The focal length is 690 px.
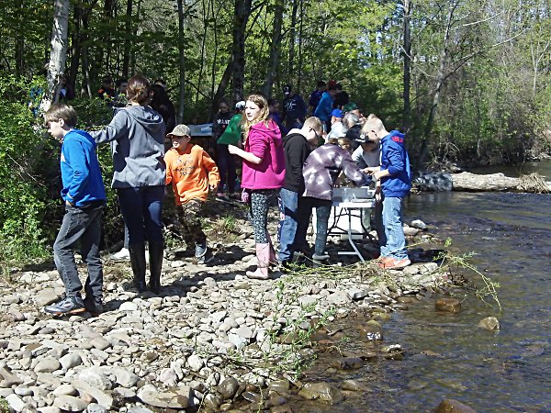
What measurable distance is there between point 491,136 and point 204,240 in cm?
1904

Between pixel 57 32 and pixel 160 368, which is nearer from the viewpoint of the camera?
pixel 160 368

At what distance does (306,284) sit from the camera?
26.1ft

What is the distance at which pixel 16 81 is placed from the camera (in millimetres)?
8468

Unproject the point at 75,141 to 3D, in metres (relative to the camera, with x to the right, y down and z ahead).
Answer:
(-1.70, -0.55, 5.87)

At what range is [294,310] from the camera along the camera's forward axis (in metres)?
7.02

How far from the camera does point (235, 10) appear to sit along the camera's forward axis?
16073 mm

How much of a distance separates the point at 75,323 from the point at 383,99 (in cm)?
1691

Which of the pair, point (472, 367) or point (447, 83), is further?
point (447, 83)

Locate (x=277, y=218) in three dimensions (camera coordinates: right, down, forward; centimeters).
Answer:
(4, 22, 1212)

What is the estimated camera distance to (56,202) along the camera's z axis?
8330 mm

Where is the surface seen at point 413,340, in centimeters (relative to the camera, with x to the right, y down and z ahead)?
(130, 127, 652)

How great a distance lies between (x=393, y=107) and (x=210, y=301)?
1575 centimetres

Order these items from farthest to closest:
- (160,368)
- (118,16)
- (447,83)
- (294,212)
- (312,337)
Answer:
(447,83), (118,16), (294,212), (312,337), (160,368)

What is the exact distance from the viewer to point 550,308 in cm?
756

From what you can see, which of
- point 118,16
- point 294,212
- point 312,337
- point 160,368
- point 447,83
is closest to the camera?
point 160,368

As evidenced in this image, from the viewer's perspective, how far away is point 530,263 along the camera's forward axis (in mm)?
9644

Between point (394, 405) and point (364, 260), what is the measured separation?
13.2 ft

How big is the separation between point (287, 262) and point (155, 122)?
2571mm

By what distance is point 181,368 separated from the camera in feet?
17.4

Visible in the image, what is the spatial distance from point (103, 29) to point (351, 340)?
30.8ft

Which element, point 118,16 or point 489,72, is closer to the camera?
point 118,16

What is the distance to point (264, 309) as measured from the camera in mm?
6847
